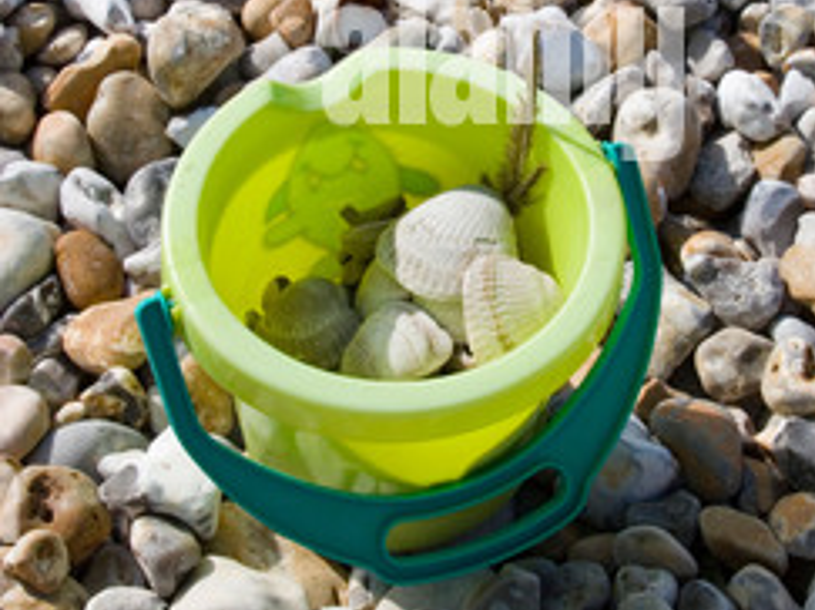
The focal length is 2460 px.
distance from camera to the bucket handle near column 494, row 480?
89.8cm.
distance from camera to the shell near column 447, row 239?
96.0cm.
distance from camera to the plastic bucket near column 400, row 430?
85.2cm.
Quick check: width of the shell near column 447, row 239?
5.3cm.
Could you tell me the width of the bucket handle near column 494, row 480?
15.6cm.
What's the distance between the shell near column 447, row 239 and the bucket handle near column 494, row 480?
10.7cm.
